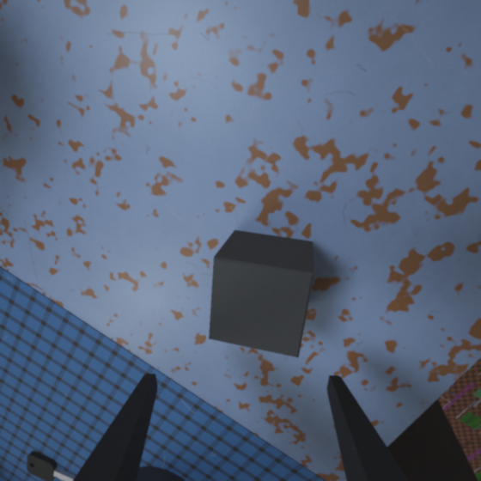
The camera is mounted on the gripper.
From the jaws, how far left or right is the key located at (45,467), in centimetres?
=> I need to move sideways to line up with the key located at (45,467), and the move is 14.2 cm to the left.
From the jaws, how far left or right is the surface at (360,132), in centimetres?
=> I need to move sideways to line up with the surface at (360,132), and the move is 4.4 cm to the right.
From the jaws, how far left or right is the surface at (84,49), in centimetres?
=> I need to move sideways to line up with the surface at (84,49), and the move is 6.6 cm to the left.
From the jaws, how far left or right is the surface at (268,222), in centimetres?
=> I need to move sideways to line up with the surface at (268,222), and the move is 1.1 cm to the right.
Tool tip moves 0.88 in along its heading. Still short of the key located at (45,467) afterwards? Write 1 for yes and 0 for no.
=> 1
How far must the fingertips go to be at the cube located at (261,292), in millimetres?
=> The cube located at (261,292) lies roughly 34 mm from the fingertips.
